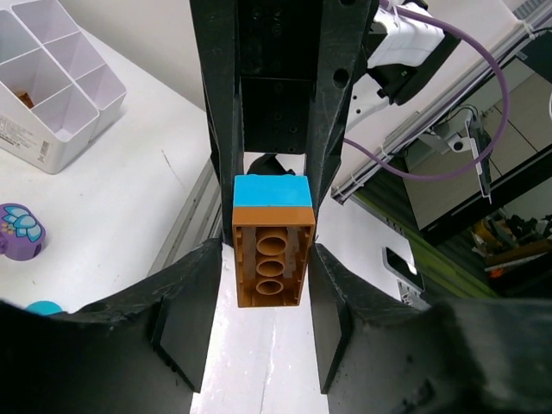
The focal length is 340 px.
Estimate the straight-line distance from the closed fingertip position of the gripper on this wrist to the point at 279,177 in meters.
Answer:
0.032

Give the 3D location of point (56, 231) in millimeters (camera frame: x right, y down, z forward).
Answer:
(-284, 28, 434)

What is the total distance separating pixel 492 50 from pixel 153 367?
87.5cm

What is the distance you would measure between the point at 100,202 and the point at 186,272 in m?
0.462

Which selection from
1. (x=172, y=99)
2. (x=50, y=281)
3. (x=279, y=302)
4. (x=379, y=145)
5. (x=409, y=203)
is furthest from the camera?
(x=409, y=203)

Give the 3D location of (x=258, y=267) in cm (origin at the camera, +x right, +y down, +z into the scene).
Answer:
(-0.8, 2.5, 14.9)

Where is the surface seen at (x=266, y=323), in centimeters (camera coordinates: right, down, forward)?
(-1.6, 18.4, 54.7)

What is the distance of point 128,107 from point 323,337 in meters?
0.687

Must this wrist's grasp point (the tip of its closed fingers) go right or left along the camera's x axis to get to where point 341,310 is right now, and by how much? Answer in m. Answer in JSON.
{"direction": "right", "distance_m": 0.021}

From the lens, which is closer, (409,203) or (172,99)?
(172,99)

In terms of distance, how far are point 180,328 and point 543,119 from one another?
4508mm

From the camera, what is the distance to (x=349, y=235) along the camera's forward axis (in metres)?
0.882

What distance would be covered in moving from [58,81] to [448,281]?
4.013 meters

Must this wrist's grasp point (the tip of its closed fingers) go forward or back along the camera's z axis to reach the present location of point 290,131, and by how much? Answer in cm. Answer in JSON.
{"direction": "forward", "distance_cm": 5.8}

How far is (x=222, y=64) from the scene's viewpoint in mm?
156

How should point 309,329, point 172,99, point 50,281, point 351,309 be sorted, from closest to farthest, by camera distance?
point 351,309 < point 50,281 < point 309,329 < point 172,99

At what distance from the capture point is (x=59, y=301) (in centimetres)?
38.8

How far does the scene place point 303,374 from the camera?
53.5 cm

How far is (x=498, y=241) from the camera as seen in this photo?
4722 mm

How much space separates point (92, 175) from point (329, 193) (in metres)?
0.615

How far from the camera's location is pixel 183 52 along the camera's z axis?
0.774m

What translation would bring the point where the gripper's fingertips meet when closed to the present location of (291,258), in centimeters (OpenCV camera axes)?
(1.3, 0.5, 0.2)

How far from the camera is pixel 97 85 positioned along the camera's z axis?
0.564 m

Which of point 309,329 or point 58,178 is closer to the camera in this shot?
point 58,178

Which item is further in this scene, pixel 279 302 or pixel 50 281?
pixel 50 281

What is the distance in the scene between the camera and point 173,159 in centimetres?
65.3

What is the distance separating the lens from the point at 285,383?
0.506 m
